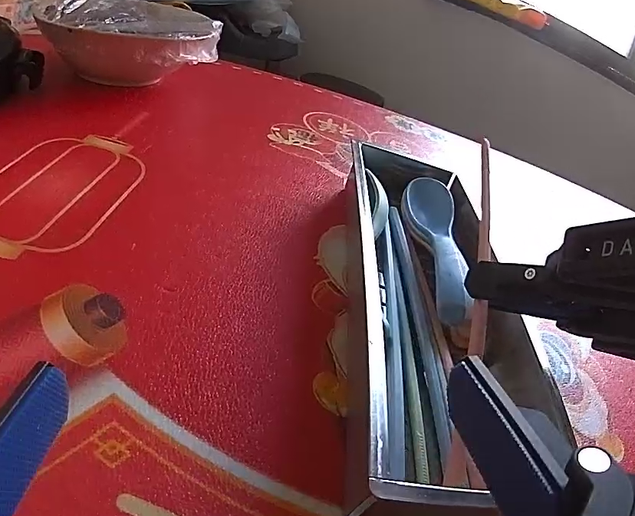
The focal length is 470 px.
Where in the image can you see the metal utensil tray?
(362, 330)

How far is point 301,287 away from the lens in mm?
261

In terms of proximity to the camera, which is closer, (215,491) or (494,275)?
(215,491)

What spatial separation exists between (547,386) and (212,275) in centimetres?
17.7

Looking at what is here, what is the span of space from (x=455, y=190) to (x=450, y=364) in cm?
16.6

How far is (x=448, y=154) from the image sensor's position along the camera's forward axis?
53.5 cm

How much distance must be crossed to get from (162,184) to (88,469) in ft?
0.672

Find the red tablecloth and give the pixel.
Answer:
(182, 192)

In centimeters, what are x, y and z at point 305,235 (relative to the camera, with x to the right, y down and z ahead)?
(-0.8, -1.4, 30.4)

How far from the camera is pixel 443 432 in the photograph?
0.201 m

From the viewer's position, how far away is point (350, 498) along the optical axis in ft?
0.512

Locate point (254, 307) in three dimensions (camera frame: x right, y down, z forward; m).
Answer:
(-0.031, 0.025, 0.236)

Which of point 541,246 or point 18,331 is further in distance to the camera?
point 541,246

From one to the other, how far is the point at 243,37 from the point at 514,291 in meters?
0.914

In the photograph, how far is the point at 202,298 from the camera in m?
0.229

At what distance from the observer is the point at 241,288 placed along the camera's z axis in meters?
0.244

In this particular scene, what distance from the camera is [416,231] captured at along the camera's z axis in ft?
1.050

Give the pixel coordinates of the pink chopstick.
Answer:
[485,192]

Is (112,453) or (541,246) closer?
(112,453)

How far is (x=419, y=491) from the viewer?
0.132 meters

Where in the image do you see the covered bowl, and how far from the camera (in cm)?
(126, 43), 35.7 cm
